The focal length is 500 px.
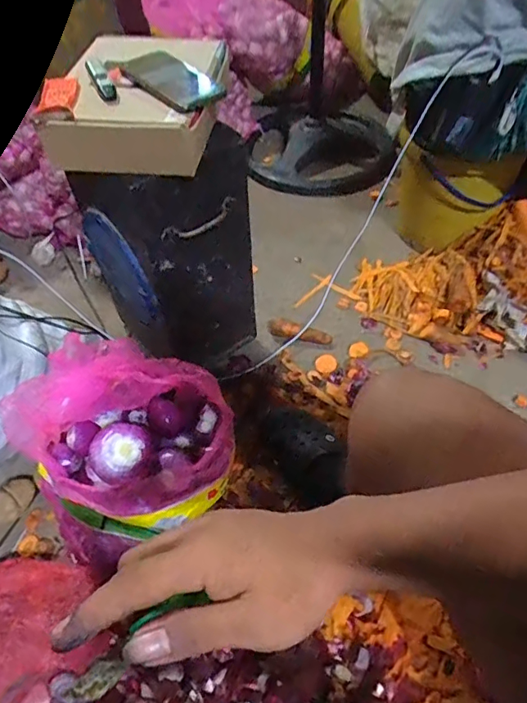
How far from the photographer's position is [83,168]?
67.2cm

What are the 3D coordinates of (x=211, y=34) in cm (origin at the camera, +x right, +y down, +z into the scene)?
(-14.9, -91.0, 144.6)

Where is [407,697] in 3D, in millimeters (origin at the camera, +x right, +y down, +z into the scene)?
(183, 438, 638)

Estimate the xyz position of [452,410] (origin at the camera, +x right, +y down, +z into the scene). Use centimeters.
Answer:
(14.1, 4.4, 37.6)

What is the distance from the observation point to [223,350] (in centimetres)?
104.0

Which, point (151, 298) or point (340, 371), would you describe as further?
point (340, 371)

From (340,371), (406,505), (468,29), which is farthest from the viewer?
(340,371)

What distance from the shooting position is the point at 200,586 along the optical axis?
0.269m

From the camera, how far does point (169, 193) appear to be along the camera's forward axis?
73.3cm

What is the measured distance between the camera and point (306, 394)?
3.347ft

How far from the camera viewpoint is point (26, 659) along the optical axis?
759 mm

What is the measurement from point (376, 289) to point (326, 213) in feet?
0.988

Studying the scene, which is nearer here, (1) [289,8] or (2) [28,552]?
(2) [28,552]

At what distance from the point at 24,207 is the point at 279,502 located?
945mm

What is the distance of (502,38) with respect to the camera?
30.73 inches

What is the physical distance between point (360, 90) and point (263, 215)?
80.0 cm

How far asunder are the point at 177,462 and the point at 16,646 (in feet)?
1.320

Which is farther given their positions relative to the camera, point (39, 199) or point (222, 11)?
point (222, 11)

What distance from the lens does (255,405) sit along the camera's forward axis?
0.986 meters

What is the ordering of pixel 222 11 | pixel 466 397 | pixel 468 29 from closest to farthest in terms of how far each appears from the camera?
pixel 466 397
pixel 468 29
pixel 222 11

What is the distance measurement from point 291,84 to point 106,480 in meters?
1.338

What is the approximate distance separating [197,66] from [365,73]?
1.048m

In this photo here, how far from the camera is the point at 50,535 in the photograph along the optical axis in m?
0.865
